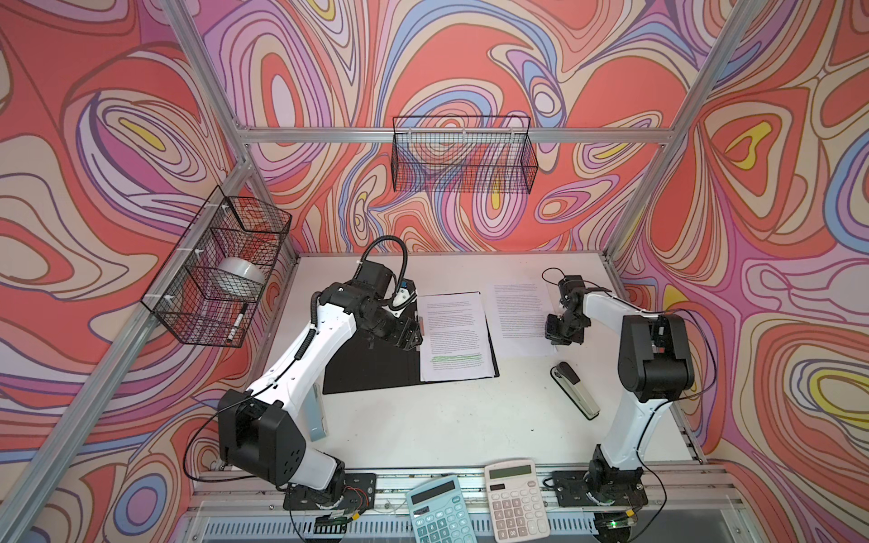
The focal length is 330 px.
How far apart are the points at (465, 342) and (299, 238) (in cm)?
71.6
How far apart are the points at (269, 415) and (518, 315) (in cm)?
81.9
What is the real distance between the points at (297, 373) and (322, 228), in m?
0.83
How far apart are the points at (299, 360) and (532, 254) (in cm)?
102.5
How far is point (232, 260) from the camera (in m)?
0.75
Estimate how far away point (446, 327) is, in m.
1.03
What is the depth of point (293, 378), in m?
0.45
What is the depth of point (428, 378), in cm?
91.9
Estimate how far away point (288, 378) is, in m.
0.45
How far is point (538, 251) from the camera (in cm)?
128.7
